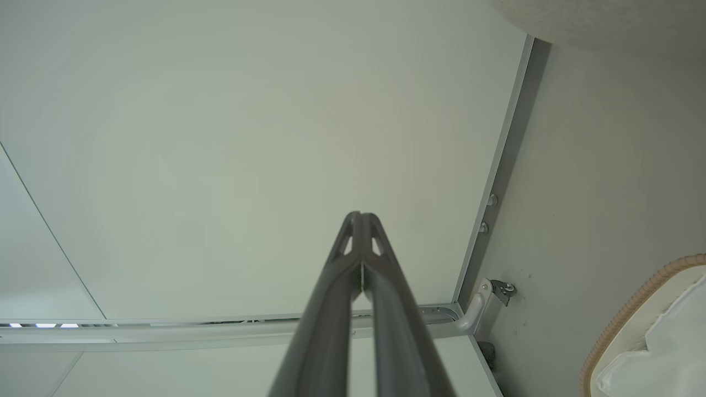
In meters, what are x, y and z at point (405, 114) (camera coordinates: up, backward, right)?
(0.191, -0.617, 0.122)

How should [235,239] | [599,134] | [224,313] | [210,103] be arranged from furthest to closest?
[224,313] > [235,239] > [210,103] > [599,134]

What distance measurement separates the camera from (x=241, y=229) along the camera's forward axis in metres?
0.726

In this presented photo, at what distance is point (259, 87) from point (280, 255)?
454 millimetres

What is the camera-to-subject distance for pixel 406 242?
2.614 ft

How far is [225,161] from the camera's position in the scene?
2.090 ft

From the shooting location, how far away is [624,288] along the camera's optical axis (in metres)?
0.438

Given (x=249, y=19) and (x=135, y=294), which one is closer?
(x=249, y=19)

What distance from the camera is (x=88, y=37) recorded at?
1.618 ft

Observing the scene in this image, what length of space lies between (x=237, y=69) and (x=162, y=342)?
77.5 cm

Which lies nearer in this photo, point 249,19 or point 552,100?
point 249,19

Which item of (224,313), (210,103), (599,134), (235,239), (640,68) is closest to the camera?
(640,68)

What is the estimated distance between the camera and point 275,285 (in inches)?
32.77

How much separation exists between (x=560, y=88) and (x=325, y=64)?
0.506m

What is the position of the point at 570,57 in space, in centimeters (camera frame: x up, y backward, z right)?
(28.8, -53.4, 44.8)

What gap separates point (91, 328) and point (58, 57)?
0.741 meters

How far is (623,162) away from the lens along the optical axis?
17.24 inches

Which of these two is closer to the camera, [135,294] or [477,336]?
[135,294]

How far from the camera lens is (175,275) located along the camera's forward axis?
784mm

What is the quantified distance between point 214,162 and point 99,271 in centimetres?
51.3

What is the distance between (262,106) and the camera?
0.589m

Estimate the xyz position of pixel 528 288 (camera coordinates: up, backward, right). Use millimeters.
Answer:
(-230, -673, 446)

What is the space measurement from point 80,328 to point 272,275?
1.925 feet
